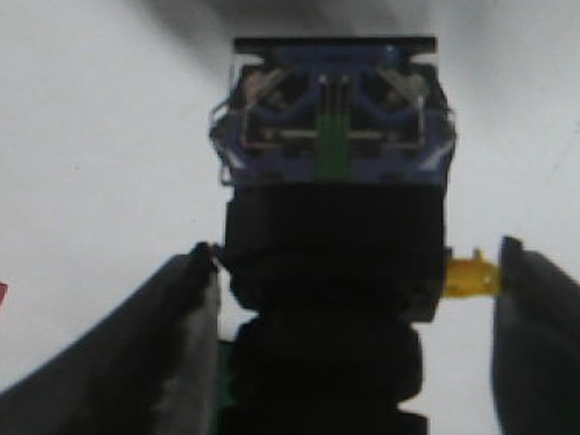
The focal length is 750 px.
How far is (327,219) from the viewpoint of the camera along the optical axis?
10.6 centimetres

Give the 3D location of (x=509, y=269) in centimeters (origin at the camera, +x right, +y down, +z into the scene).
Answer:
(3.2, 0.8, 11.0)

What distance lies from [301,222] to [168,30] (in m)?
0.06

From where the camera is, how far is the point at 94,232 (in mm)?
218

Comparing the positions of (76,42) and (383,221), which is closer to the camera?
(383,221)

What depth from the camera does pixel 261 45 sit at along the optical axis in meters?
0.11

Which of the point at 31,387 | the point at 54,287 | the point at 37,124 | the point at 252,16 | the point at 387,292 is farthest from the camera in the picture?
the point at 54,287

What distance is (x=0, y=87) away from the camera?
17.1 centimetres

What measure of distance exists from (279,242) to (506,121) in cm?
6.9

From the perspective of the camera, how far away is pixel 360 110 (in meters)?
0.11

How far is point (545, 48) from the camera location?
0.13 meters

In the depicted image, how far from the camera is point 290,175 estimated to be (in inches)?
4.27

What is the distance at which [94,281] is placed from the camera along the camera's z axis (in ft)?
0.80

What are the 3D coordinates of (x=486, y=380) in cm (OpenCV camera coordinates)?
(6.6, 5.5, 25.9)

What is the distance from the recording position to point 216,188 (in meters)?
0.19

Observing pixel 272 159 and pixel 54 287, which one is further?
pixel 54 287

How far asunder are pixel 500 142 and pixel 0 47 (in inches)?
4.19

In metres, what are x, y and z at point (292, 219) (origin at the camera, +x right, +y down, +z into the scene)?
(0.000, 0.000, 0.107)

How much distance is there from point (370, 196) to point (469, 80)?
0.168ft

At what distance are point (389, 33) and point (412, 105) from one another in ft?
0.12

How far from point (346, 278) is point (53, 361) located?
3.8cm

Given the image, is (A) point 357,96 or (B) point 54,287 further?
(B) point 54,287

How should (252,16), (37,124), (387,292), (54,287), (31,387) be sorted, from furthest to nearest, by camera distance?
(54,287) → (37,124) → (252,16) → (387,292) → (31,387)
